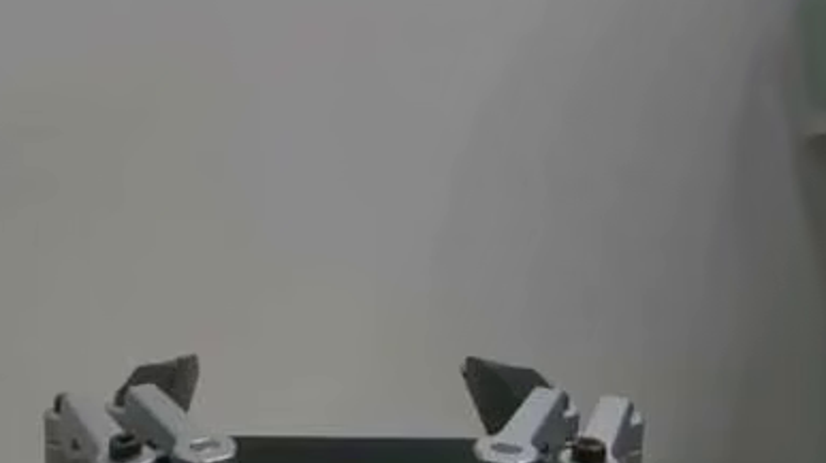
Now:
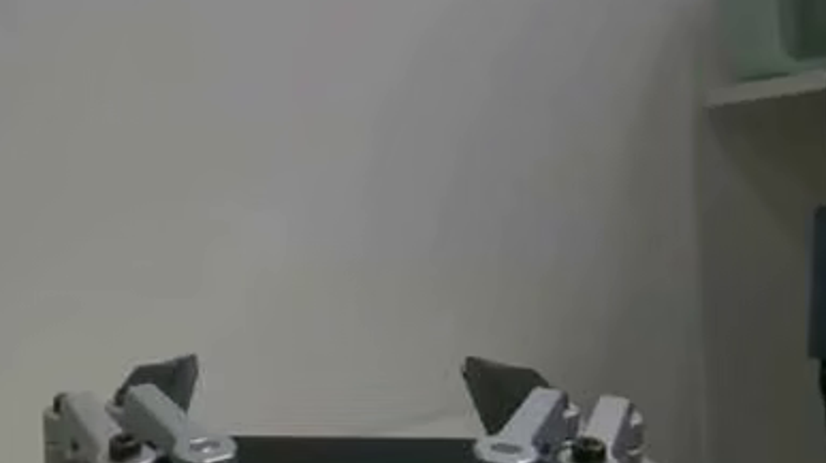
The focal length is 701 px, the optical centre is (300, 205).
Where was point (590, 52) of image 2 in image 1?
[671, 96]
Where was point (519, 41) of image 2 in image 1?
[594, 96]
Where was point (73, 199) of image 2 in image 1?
[161, 312]
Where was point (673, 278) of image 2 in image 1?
[804, 324]
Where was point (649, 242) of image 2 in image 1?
[770, 287]
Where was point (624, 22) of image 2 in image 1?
[702, 61]
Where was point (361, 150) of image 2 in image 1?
[445, 228]
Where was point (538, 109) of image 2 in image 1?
[625, 163]
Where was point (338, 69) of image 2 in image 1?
[411, 149]
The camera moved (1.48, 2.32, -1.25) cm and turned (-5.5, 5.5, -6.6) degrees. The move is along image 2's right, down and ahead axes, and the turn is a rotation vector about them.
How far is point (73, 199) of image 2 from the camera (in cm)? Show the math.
Match in image 1: (161, 312)
Lens distortion: small
Corrected for the turn = (161, 312) rotated by (5.5, -5.5, 6.6) degrees = (83, 225)
Disparity in y = 225 - 199 = 26 px
Pixels from centre = 225 - 205 = 20 px
Depth = (focal length * move down - pixels from centre * move ahead) / disparity = (701 * 2.32 - 20 * (-1.25)) / 26 = (1626.32 - (-25)) / 26 = 1651.32 / 26 = 63.5 cm
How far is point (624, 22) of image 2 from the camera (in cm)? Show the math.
Match in image 1: (702, 61)
Lens distortion: small
Corrected for the turn = (702, 61) rotated by (5.5, -5.5, 6.6) degrees = (641, 41)
Disparity in y = 41 - 22 = 19 px
Pixels from centre = 41 - 205 = -164 px
Depth = (focal length * move down - pixels from centre * move ahead) / disparity = (701 * 2.32 - (-164) * (-1.25)) / 19 = (1626.32 - 205) / 19 = 1421.32 / 19 = 74.8 cm
